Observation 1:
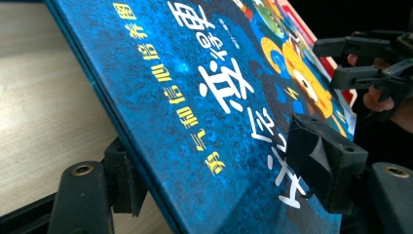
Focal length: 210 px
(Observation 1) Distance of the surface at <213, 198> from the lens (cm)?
7.0 cm
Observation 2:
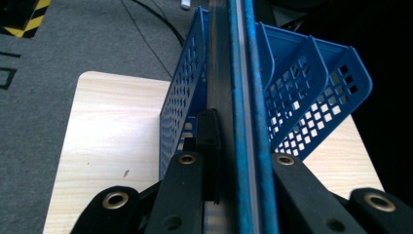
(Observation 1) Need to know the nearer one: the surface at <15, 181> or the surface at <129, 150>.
the surface at <129, 150>
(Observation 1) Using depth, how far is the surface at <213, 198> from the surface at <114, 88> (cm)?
4.8 cm
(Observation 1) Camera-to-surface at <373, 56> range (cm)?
27.0 cm
